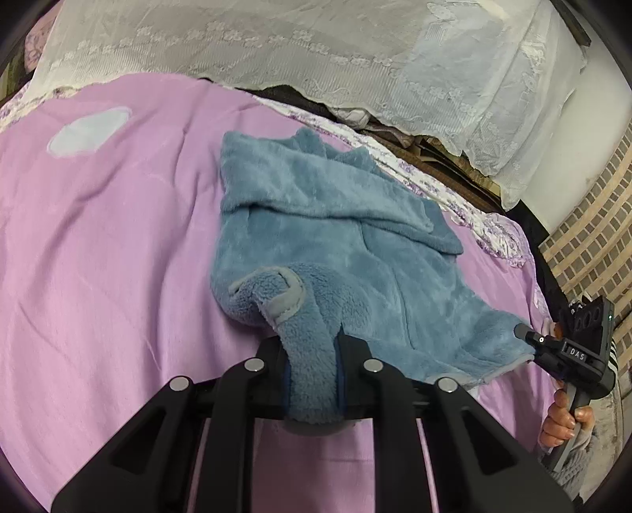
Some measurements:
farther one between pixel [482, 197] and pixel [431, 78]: Pixel [482, 197]
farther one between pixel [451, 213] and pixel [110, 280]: Pixel [451, 213]
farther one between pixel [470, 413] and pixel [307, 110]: Pixel [307, 110]
